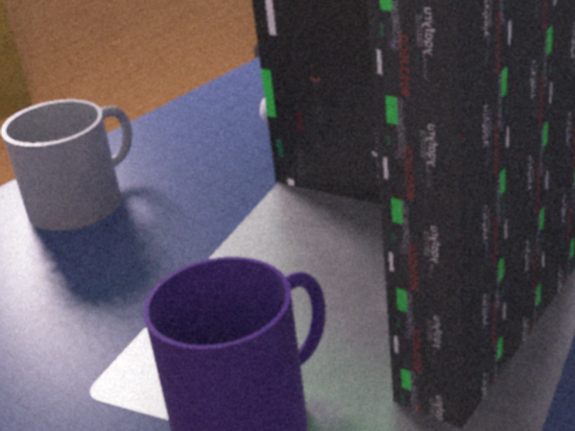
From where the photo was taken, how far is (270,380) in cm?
57.2

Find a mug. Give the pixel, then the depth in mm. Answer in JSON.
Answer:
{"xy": [67, 167], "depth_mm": 846}

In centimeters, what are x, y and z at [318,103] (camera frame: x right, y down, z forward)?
(2.7, -9.9, 83.3)

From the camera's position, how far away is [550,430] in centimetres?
60.7

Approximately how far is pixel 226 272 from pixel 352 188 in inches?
10.51

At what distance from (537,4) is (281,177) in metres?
0.397

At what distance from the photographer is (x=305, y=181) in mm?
889

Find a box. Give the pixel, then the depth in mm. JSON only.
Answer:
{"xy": [485, 123], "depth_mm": 524}

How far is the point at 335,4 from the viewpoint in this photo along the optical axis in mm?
770

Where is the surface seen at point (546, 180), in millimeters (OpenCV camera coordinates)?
(176, -24, 634)

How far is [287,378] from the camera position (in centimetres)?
58.5

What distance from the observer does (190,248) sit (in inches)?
32.73

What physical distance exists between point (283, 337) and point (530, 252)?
192 millimetres

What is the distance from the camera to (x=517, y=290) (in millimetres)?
641

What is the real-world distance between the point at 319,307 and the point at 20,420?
224mm

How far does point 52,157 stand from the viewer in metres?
0.838
